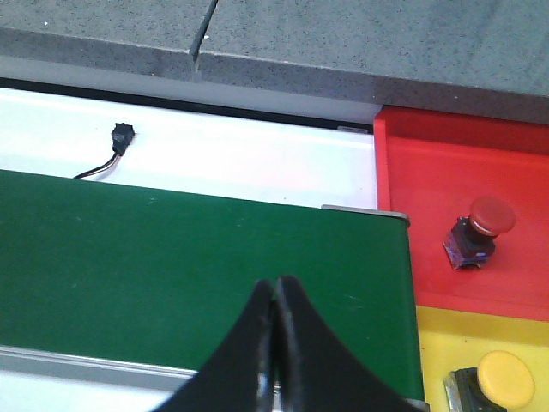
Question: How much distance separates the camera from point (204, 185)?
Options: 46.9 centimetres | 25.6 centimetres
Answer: 46.9 centimetres

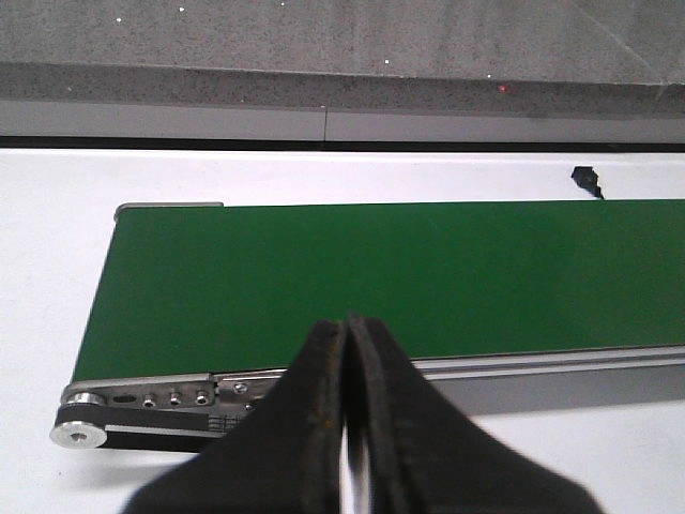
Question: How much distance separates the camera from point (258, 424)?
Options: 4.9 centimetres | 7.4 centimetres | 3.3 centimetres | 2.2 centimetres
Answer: 7.4 centimetres

